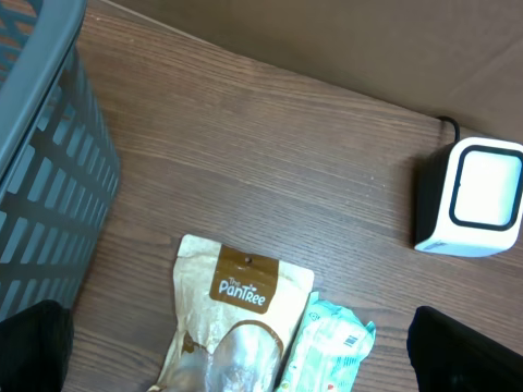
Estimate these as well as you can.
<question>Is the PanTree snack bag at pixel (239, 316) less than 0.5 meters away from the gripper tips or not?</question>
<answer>yep</answer>
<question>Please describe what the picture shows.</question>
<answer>The picture shows a grey-blue plastic basket, a PanTree pouch, a smaller mint-green and white packet, and a white and black device with a square face, with dark gripper parts visible at the lower edges.</answer>
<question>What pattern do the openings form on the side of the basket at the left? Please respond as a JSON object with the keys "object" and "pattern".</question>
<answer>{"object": "basket", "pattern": "grid of slots"}</answer>
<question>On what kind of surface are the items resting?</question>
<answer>They are resting on a brown surface with a wood-grain appearance.</answer>
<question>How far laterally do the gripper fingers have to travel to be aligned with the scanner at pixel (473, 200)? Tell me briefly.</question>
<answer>Roughly 0.242 meters to the right.</answer>
